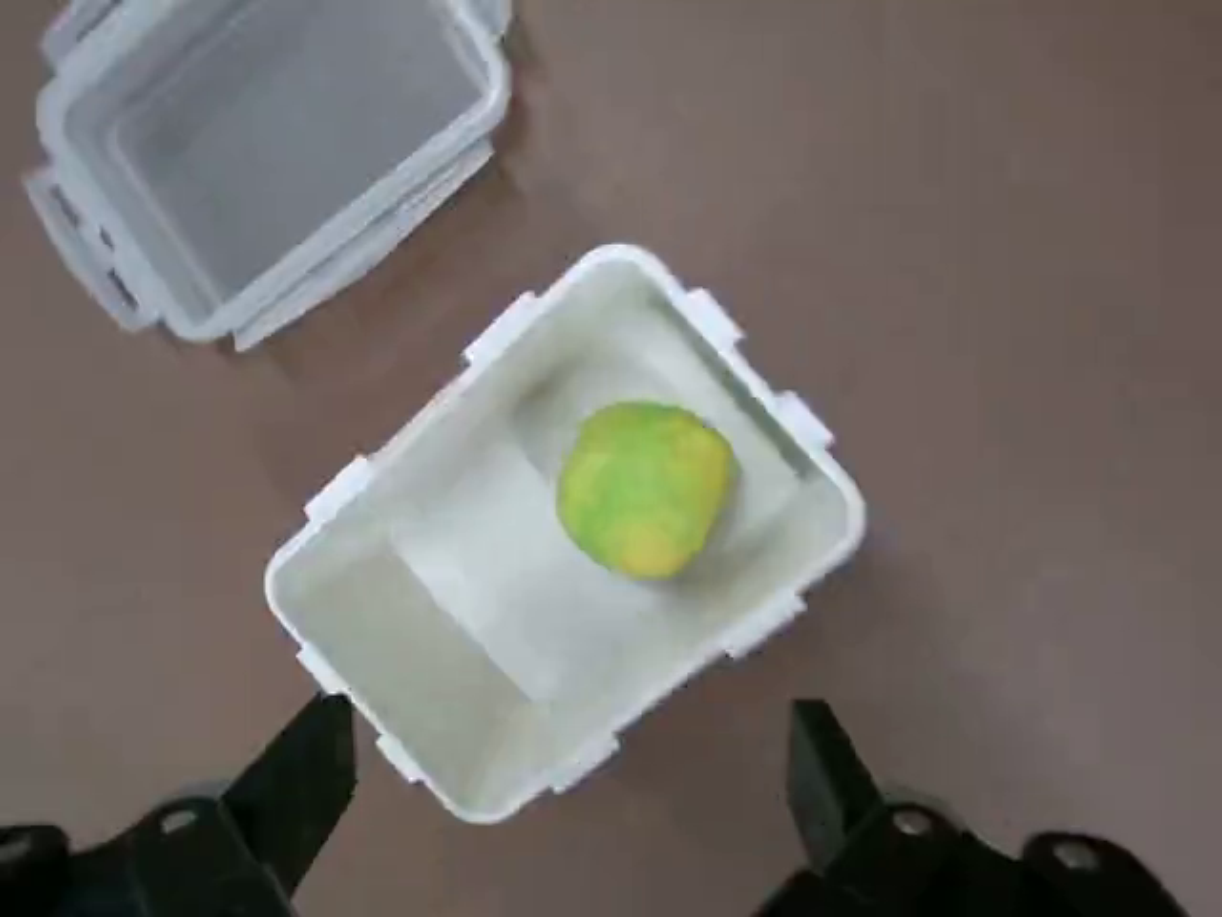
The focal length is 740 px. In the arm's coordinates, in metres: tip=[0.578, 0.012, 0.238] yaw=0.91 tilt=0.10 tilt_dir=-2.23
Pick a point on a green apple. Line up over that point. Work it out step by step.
Green apple: pixel (646, 488)
Spot straight below the gripper: (644, 531)
Gap right in the picture ≈ 0.001 m
Gap up in the picture ≈ 0.020 m
Picture right, in the arm's axes = (cos(yaw), sin(yaw)) = (cos(0.91), sin(0.91)) = (0.614, 0.790)
Picture up, in the arm's axes = (-sin(yaw), cos(yaw)) = (-0.790, 0.614)
Move = gap right × picture right + gap up × picture up = 0.001 × (0.614, 0.790) + 0.020 × (-0.790, 0.614) = (-0.015, 0.013) m
Target = tip + move = (0.578, 0.012) + (-0.015, 0.013) = (0.563, 0.025) m
Distance to move = √((-0.015)² + 0.013²) = 0.01985 m
Lined up before moving (within 0.02 m)? 0.01985 < 0.02, so yes
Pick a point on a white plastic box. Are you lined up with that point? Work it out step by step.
White plastic box: pixel (453, 396)
Spot straight below the gripper: (644, 531)
Gap right in the picture ≈ -0.071 m
Gap up in the picture ≈ 0.062 m
Picture right, in the arm's axes = (cos(yaw), sin(yaw)) = (cos(0.91), sin(0.91)) = (0.614, 0.790)
Picture up, in the arm's axes = (-sin(yaw), cos(yaw)) = (-0.790, 0.614)
Move = gap right × picture right + gap up × picture up = -0.071 × (0.614, 0.790) + 0.062 × (-0.790, 0.614) = (-0.093, -0.018) m
Target = tip + move = (0.578, 0.012) + (-0.093, -0.018) = (0.485, -0.006) m
Distance to move = √((-0.093)² + (-0.018)²) = 0.095 m
Lined up (within 0.02 m)? 0.095 ≥ 0.02, so no
